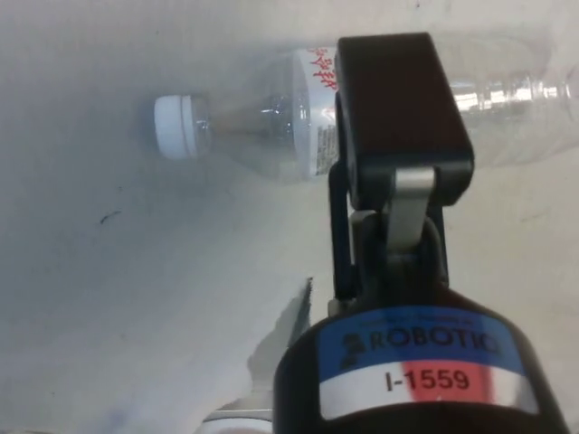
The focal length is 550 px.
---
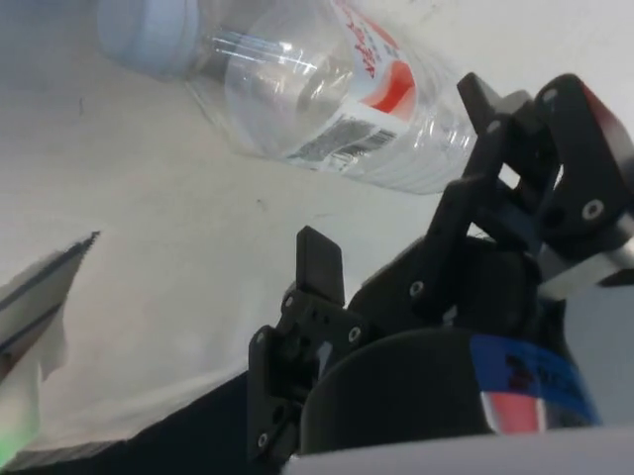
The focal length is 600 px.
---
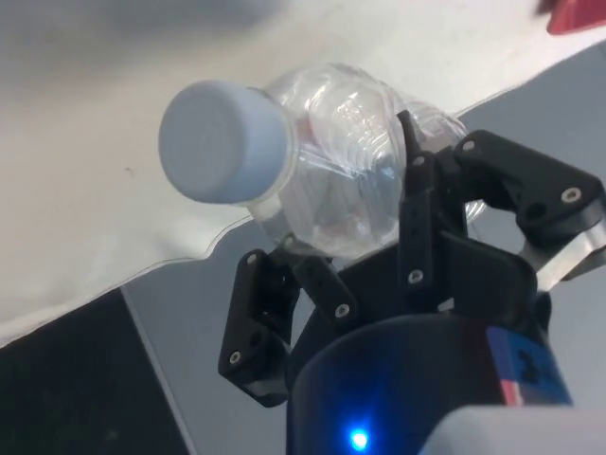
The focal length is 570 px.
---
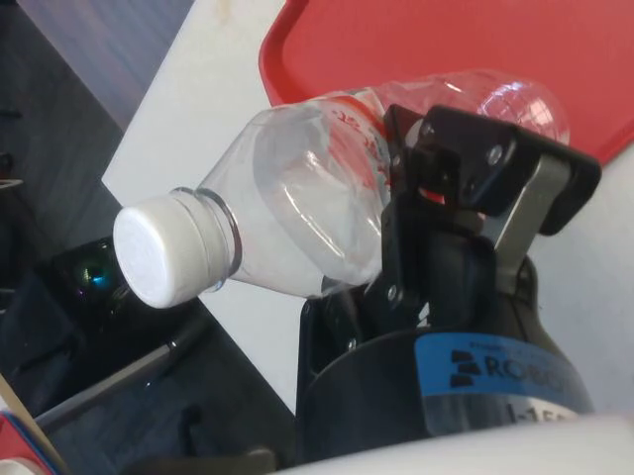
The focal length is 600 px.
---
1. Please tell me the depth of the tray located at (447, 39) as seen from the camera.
~44.6 cm.
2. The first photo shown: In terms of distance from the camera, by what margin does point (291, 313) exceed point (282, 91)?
~13.9 cm.
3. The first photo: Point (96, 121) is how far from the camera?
~31.1 cm.
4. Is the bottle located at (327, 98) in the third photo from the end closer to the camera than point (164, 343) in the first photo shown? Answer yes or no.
Yes.
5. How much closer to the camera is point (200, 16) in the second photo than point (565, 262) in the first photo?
26.3 cm.
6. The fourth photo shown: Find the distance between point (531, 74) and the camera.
~42.3 cm.
